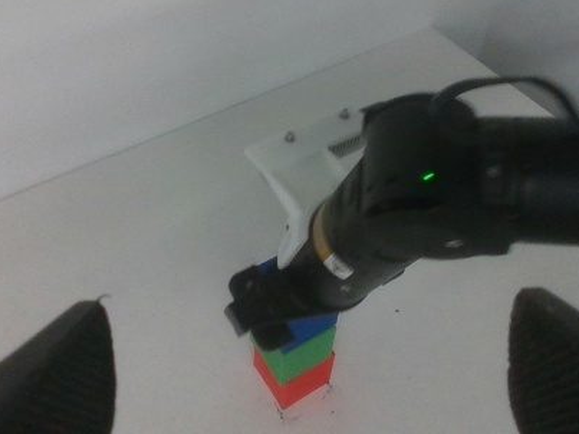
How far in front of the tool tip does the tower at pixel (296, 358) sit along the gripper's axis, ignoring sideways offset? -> 31.5 cm
